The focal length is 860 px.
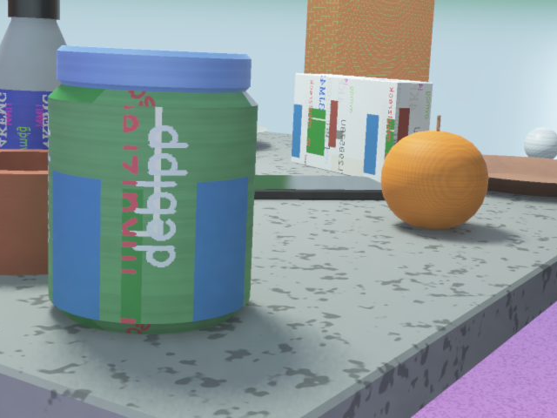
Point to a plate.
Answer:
[551, 174]

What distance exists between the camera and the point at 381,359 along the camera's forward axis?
0.314 m

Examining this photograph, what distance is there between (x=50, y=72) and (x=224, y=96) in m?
0.209

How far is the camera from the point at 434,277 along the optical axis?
43.6cm

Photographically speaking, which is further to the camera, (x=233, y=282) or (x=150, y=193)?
(x=233, y=282)

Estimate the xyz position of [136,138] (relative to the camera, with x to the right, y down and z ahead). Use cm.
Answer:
(-5.1, -2.5, 31.0)

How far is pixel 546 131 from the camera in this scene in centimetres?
95.5

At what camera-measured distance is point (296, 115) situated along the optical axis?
85.9cm

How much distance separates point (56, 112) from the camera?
0.326 meters

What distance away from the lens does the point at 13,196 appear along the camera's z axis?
15.64 inches

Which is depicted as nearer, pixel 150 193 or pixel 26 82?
pixel 150 193

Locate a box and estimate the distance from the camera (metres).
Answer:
[355,120], 0.778 metres

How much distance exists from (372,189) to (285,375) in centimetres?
38.3

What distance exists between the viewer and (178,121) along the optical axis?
0.312m

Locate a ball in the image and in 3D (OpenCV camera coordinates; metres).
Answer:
[542, 144], at (0.292, -0.072, 0.949)

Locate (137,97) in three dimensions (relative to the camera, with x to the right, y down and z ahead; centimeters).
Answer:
(-5.1, -4.0, 31.1)

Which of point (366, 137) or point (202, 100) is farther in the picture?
point (366, 137)

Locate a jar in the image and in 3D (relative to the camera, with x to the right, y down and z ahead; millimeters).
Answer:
(150,188), at (-46, -7, 314)

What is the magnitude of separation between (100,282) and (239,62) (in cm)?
9.9

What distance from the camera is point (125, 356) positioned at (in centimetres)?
30.5

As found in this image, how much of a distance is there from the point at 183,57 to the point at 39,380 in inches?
4.84
